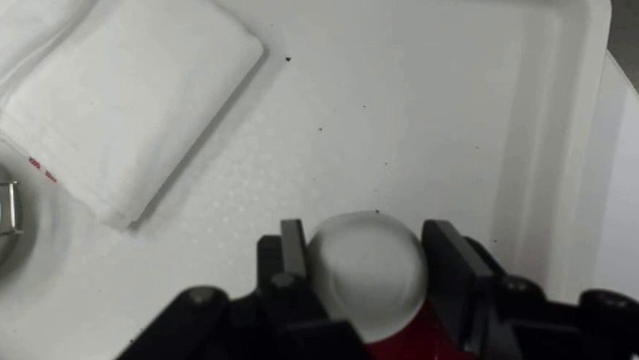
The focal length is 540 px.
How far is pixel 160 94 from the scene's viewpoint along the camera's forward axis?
1.030 feet

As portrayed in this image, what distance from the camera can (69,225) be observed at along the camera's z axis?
333mm

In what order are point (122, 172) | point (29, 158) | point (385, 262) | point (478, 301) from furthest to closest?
point (29, 158), point (122, 172), point (385, 262), point (478, 301)

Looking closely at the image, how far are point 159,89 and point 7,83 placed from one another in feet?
0.311

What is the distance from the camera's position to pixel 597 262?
0.322 meters

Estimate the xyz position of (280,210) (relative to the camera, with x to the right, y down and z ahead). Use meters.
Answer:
(-0.024, 0.019, 0.330)

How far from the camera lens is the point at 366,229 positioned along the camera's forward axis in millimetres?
163

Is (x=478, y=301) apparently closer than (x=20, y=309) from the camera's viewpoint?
Yes

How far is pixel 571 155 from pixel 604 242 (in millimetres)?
53

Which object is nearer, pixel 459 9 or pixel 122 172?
pixel 122 172

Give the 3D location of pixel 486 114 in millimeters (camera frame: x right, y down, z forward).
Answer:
(98, -38, 332)

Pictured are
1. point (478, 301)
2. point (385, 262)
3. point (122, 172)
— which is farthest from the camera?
point (122, 172)

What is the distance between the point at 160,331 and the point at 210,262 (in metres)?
0.227

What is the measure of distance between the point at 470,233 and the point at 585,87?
0.103 meters

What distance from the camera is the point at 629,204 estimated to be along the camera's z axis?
0.324 meters

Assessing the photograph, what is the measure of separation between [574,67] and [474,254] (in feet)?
0.710

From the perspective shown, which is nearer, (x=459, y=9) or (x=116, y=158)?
(x=116, y=158)

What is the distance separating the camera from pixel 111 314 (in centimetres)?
32.7

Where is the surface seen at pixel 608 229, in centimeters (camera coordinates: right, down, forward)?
(16.3, 2.8, 32.3)

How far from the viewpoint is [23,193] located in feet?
1.103

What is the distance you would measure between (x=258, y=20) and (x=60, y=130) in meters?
0.140

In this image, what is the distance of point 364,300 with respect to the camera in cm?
15.6

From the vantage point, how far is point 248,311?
123 millimetres
